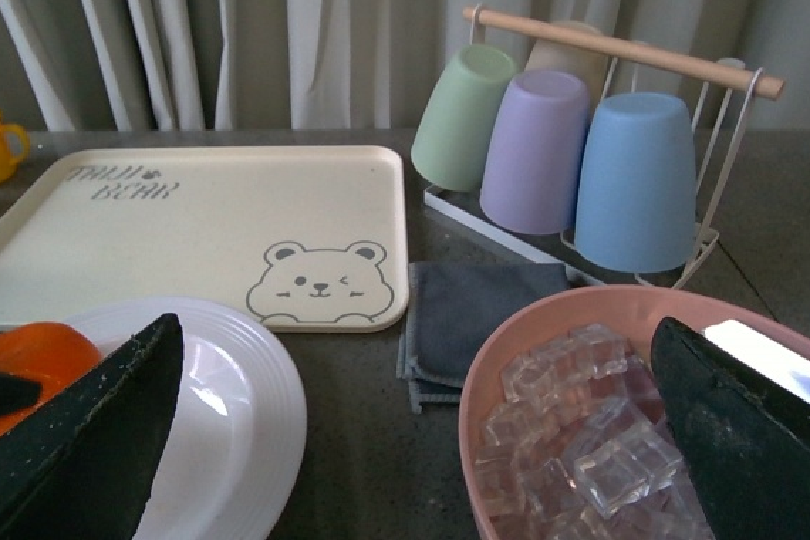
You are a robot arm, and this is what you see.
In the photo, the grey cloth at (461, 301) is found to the right of the gripper.
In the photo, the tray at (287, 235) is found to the left of the gripper.
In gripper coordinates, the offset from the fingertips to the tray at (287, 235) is 0.085 metres left, 0.212 metres down and 0.357 metres forward.
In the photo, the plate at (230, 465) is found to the left of the gripper.
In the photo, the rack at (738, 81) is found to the right of the gripper.
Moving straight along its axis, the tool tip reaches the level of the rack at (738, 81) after 0.275 metres.
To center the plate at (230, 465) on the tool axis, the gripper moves 0.088 metres left and 0.219 metres down.
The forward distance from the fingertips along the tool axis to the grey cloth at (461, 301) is 0.253 metres.
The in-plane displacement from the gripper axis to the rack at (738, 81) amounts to 0.226 metres right and 0.041 metres down.
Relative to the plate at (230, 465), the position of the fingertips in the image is higher.
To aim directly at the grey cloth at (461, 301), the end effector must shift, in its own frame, down.
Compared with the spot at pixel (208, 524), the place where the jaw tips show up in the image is higher.
